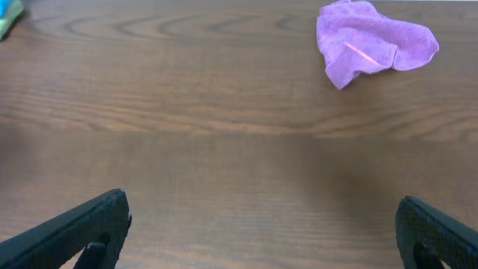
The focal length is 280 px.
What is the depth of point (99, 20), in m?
0.58
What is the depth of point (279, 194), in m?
0.36
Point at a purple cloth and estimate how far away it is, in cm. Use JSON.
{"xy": [370, 43], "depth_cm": 47.0}
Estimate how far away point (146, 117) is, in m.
0.43
